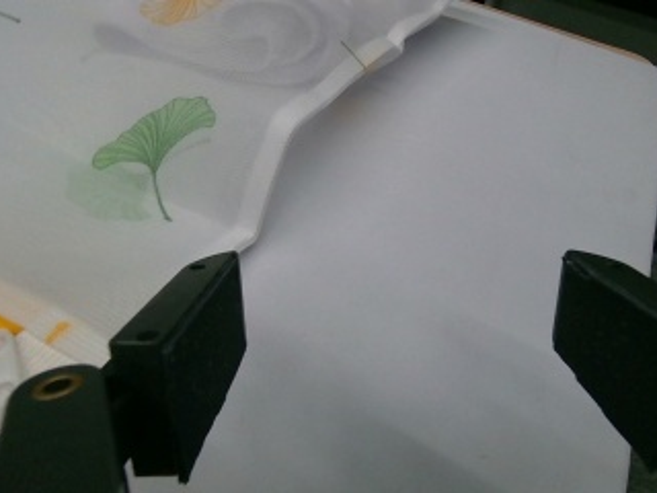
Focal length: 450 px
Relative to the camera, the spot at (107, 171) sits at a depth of seven inches.
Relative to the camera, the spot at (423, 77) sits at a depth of eleven inches.
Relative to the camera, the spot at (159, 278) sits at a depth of six inches.
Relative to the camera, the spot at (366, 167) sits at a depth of eight inches.
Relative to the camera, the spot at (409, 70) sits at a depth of eleven inches.
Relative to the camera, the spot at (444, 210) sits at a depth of eight inches.
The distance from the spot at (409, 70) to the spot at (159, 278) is eight inches.
